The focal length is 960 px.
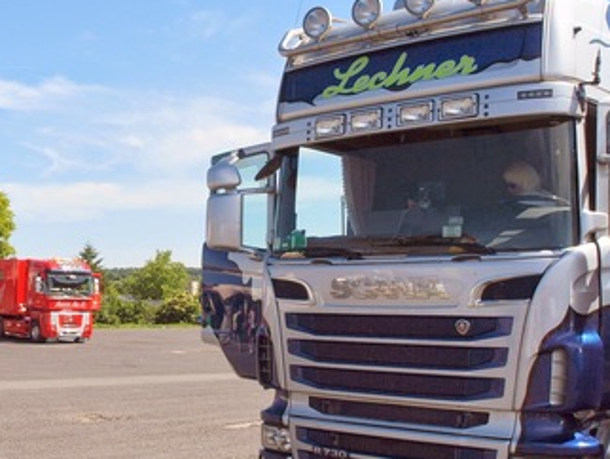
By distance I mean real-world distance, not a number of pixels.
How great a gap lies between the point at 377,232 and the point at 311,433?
4.44 ft

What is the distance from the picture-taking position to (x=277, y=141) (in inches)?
271

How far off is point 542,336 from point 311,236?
69.2 inches

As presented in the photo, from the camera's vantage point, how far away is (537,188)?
225 inches

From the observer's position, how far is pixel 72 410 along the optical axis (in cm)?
1430

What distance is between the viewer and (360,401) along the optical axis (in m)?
5.96

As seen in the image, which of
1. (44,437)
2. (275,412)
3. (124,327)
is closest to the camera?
(275,412)

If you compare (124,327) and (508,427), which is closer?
(508,427)

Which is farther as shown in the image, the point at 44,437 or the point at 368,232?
the point at 44,437

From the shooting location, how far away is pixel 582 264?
17.7 ft

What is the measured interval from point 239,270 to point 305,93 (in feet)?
4.46

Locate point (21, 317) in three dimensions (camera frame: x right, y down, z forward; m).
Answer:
(-11.37, 3.55, 37.72)

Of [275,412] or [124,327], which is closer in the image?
[275,412]

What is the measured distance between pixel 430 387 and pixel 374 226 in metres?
1.15

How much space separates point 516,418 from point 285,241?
1.99 meters

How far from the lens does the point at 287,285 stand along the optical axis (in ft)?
20.9

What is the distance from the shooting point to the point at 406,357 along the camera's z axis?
5766mm

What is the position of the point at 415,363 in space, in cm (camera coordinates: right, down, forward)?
(64, 78, 572)

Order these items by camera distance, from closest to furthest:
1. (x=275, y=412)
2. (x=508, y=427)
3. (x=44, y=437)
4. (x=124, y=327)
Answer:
(x=508, y=427)
(x=275, y=412)
(x=44, y=437)
(x=124, y=327)

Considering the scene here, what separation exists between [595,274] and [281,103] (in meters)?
2.60

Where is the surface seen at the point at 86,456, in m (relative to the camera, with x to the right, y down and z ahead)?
(-2.39, 2.48, 10.34)

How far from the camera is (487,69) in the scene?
5.97m

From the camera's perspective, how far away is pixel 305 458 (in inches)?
245
